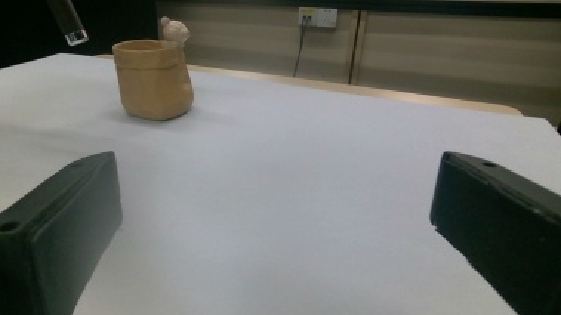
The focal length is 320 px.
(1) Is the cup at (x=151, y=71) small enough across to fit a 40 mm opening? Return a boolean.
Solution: False
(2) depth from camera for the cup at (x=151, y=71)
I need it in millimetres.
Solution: It's about 335 mm away.
